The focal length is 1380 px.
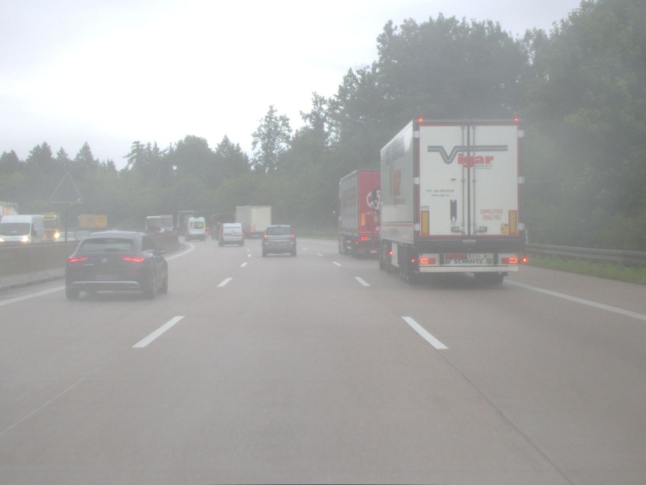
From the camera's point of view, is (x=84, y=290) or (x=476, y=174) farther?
(x=476, y=174)

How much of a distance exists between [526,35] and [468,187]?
365 centimetres

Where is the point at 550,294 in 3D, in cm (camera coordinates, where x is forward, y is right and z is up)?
(3151, 516, -118)

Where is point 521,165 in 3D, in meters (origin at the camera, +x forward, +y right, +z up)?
(31.54, 4.53, 1.74)

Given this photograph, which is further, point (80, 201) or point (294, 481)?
point (80, 201)

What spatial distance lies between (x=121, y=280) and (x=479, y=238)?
9199 mm

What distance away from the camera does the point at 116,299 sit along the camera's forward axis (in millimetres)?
26284

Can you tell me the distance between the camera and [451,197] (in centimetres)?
3165

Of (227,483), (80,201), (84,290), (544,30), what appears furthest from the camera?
(80,201)

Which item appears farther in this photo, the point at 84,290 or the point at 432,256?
the point at 432,256

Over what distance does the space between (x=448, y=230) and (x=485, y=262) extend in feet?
3.70

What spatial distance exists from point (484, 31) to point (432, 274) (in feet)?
18.4

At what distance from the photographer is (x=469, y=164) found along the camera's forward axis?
103 feet

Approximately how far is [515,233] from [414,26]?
5208 millimetres

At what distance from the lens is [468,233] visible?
1242 inches

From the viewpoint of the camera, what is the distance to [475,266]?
31.6 metres

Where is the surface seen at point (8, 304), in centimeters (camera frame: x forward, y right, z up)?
(2647, -603, -118)

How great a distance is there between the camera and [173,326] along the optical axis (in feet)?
66.8

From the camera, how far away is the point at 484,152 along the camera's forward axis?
31583 millimetres

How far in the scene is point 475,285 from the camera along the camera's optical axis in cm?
3162

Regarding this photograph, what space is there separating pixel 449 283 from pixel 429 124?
143 inches

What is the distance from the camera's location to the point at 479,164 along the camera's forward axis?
3155 cm

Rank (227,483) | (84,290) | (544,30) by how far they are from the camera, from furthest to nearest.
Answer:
(544,30), (84,290), (227,483)
